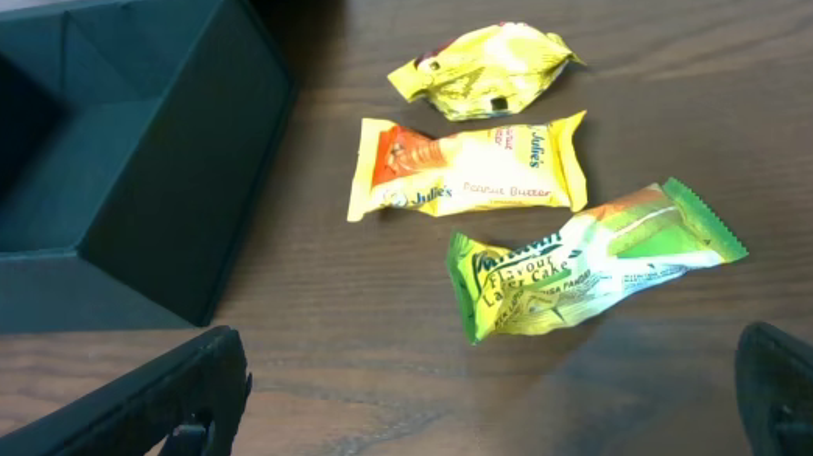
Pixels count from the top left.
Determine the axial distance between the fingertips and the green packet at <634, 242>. approximately 4.3 inches
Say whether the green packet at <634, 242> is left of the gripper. no
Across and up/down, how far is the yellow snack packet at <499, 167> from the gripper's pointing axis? right by 0.3 inches and down by 1.1 inches
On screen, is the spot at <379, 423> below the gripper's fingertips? yes
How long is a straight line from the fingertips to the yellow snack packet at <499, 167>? approximately 6.4 inches
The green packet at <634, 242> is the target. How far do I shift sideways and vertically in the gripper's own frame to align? right by 2.5 inches and down by 1.6 inches
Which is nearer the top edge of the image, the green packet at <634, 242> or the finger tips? the green packet at <634, 242>
